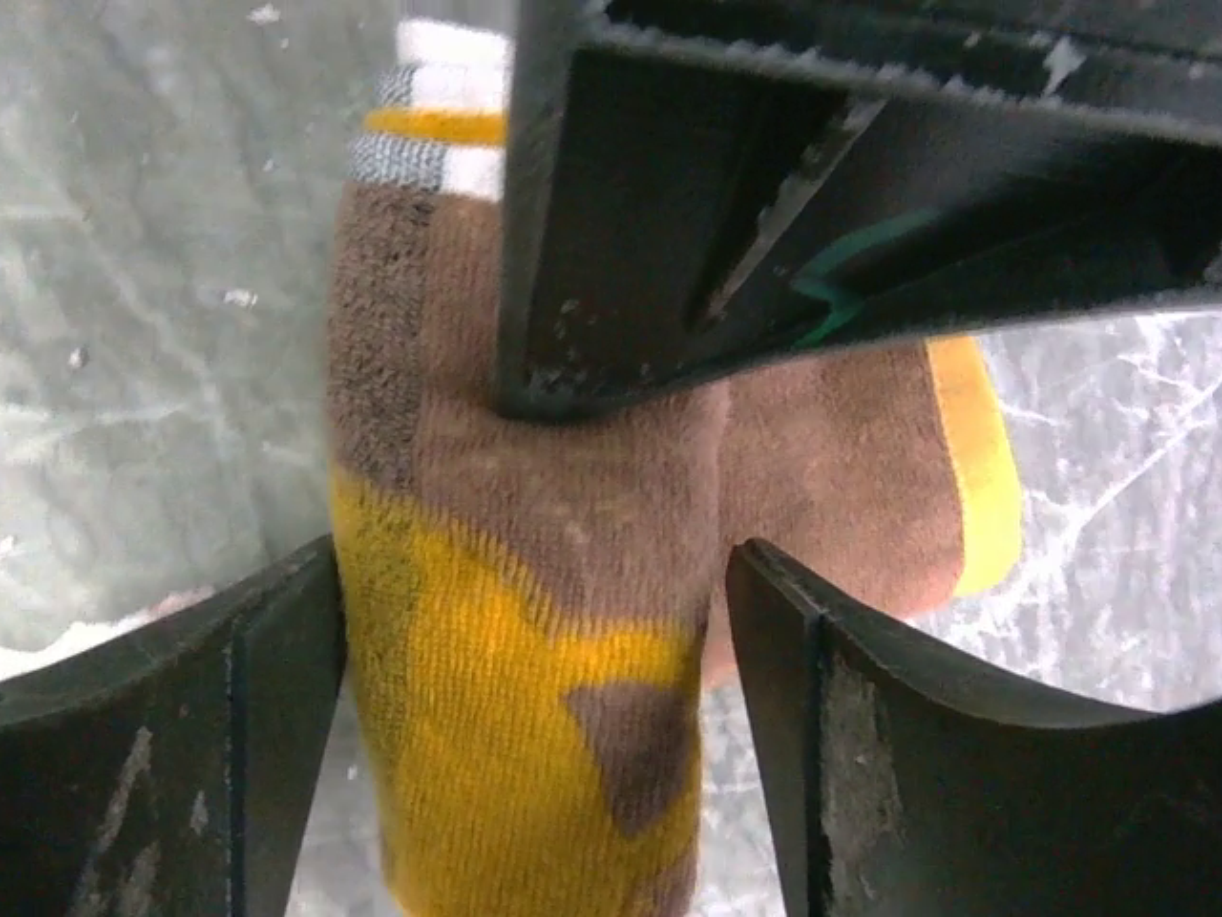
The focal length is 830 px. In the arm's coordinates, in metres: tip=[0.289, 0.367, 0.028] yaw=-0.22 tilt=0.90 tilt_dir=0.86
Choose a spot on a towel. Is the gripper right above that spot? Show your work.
Towel: at (535, 539)
Spot straight below the gripper: (538, 558)
Gap right in the image ≈ -0.014 m
Gap up in the image ≈ 0.009 m
Image right, in the arm's axes = (cos(yaw), sin(yaw)) = (cos(-0.22), sin(-0.22)) = (0.976, -0.218)
Image up, in the arm's axes = (-sin(yaw), cos(yaw)) = (0.218, 0.976)
Move = gap right × image right + gap up × image up = -0.014 × (0.976, -0.218) + 0.009 × (0.218, 0.976) = (-0.012, 0.012) m
New position = tip + move = (0.289, 0.367) + (-0.012, 0.012) = (0.277, 0.379) m
Length of the move = √((-0.012)² + 0.012²) = 0.017 m
Lined up (within 0.02 m)? 0.017 < 0.02, so yes
